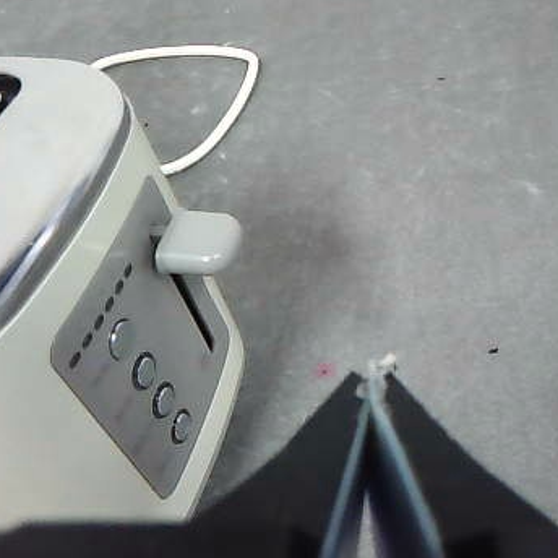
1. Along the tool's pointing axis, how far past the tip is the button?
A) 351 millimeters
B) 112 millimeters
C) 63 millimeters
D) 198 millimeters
B
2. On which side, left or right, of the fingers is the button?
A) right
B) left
B
